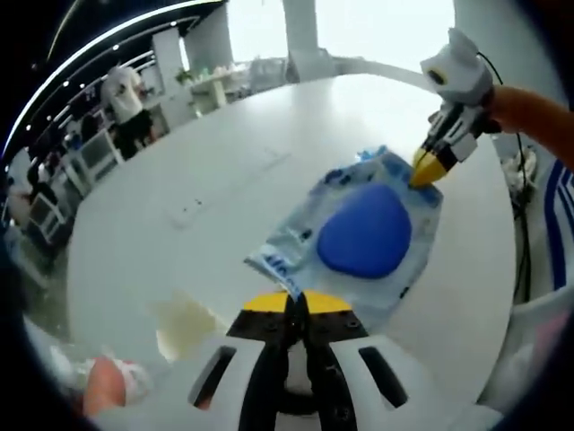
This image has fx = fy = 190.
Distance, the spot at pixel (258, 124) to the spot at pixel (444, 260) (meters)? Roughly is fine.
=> 0.60 m
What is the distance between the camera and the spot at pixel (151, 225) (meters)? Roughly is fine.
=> 0.31 m
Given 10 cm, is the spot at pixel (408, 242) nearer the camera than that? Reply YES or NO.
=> NO
